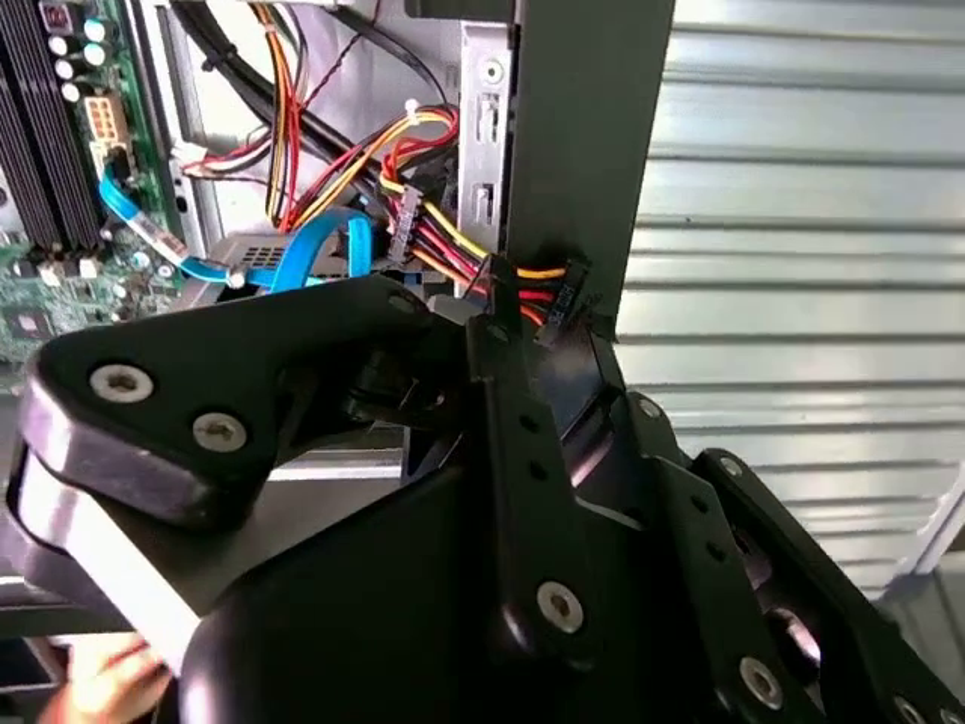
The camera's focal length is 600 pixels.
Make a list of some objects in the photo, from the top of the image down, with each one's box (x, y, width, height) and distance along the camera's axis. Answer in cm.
black memory module slot: [0, 0, 103, 249], 29.0 cm
green motherboard: [0, 0, 181, 392], 32.3 cm
multicolored wire bundle: [182, 3, 383, 323], 16.8 cm
blue flat cable: [98, 170, 274, 123], 15.9 cm

